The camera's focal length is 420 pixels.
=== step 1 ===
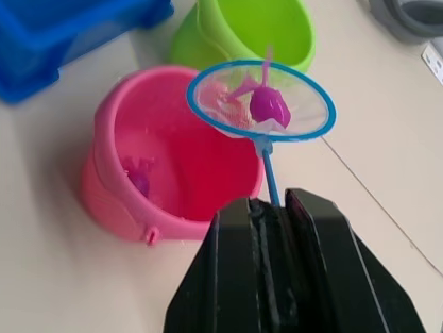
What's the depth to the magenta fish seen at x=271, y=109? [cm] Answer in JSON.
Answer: {"answer_cm": 19.8}
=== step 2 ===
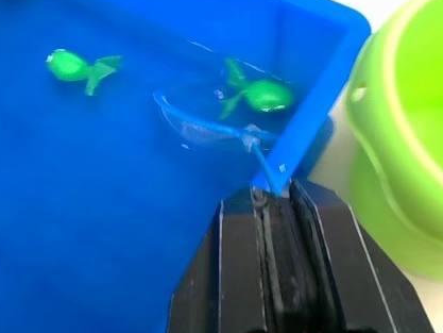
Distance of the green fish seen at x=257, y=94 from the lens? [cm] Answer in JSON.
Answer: {"answer_cm": 19.7}
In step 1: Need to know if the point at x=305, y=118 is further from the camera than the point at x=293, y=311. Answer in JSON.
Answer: {"answer": true}
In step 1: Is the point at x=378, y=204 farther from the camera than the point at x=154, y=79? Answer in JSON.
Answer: {"answer": true}
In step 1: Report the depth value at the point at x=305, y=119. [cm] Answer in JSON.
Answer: {"answer_cm": 19.4}
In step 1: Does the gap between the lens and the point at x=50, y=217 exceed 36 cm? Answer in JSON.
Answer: {"answer": false}
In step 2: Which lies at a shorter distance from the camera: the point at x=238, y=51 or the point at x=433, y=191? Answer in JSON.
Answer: {"answer": "point at x=433, y=191"}
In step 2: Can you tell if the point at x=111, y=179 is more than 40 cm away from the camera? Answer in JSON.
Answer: {"answer": false}
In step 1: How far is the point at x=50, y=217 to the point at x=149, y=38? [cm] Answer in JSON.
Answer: {"answer_cm": 17.7}
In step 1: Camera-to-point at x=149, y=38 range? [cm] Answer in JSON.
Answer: {"answer_cm": 36.6}
